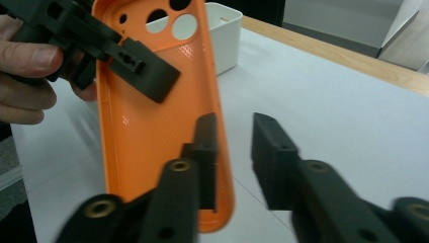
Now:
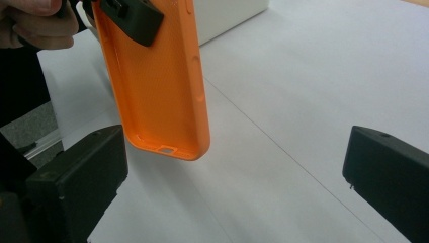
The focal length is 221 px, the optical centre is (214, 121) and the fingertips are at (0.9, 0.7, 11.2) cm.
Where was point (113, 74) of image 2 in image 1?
[107, 135]
